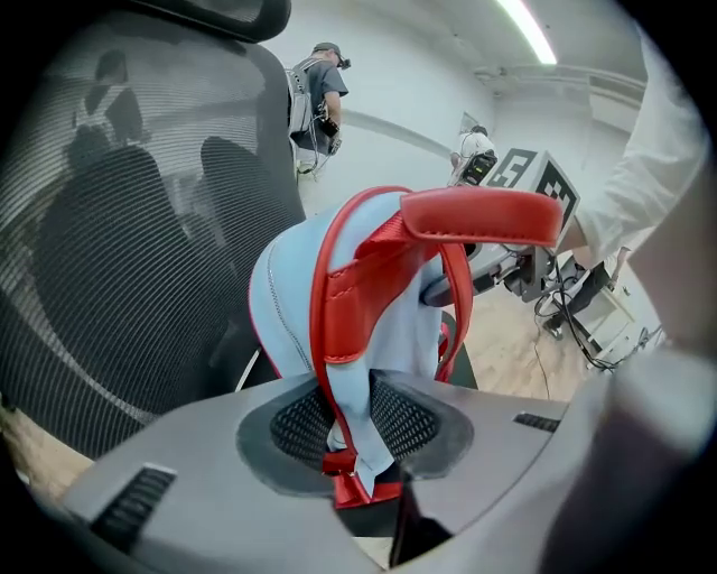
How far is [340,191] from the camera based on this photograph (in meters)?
2.17

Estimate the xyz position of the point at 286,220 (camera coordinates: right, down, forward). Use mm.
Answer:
(-137, -130, 302)

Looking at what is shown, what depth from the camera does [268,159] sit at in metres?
0.23

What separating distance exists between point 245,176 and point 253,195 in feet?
0.10

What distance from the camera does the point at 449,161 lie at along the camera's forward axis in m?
2.30

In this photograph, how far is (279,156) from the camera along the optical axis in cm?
25.6

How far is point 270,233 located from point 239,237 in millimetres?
67

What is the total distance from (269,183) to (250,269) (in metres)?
0.15

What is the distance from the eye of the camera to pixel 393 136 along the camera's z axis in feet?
6.09

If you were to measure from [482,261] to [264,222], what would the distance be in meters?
0.30

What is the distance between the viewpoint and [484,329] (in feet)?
5.03

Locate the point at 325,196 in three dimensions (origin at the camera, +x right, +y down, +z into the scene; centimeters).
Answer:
(-43.5, -125.5, 215.5)

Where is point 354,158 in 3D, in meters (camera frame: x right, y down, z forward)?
(-0.031, -1.722, 1.940)

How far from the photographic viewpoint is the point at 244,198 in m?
0.20

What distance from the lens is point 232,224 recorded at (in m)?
0.19

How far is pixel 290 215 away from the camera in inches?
12.31
